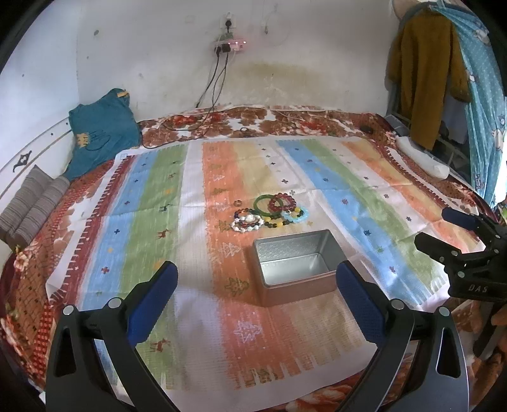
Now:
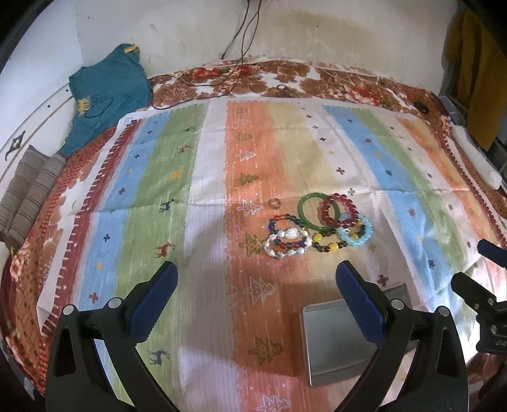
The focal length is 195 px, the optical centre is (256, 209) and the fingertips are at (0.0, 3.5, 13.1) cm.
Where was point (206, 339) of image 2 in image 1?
[193, 281]
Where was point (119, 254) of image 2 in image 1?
[127, 241]
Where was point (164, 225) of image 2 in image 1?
[162, 220]
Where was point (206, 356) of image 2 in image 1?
[194, 292]
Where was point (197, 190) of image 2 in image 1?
[185, 199]
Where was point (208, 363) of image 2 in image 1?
[195, 297]
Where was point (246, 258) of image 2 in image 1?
[219, 233]
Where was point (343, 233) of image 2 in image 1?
[286, 215]
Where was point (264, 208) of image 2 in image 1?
[231, 206]
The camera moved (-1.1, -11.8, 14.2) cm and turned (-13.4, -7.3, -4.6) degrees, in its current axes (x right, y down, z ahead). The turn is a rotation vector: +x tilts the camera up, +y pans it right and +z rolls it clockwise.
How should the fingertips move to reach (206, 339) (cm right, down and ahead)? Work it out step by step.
Same point in image 1: (193, 281)
Lens distortion: too large to triangulate
Estimated depth ≈ 19.5 cm
Right of the camera ≈ -6.2 cm
Down from the camera ≈ 16.0 cm
Offset = (right, down, depth) - fingertips = (-6.2, 16.0, 19.5) - (0.0, 3.5, 13.1) = (-6.2, 12.5, 6.4) cm
Between the fingers? no
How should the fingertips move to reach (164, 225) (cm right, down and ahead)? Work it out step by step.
Same point in image 1: (162, 220)
Lens distortion: small
With the camera's turn undone = (162, 220) rotated by (13.4, 7.3, 4.6) degrees = (191, 168)
Parallax in y = 168 - 225 = -57 px
Pixels from centre = 168 - 209 = -41 px
Depth = (focal length × move down - pixels from centre × move ahead) / parallax = (195 × (-11.8) - (-41) × 14.2) / (-57) = (-2301 - (-582.2)) / (-57) = -1718.8 / (-57) = 30.2 cm
Right of the camera ≈ -15.6 cm
Down from the camera ≈ 2.8 cm
Offset = (right, down, depth) - fingertips = (-15.6, 2.8, 30.2) - (0.0, 3.5, 13.1) = (-15.6, -0.7, 17.1) cm
Between the fingers? no
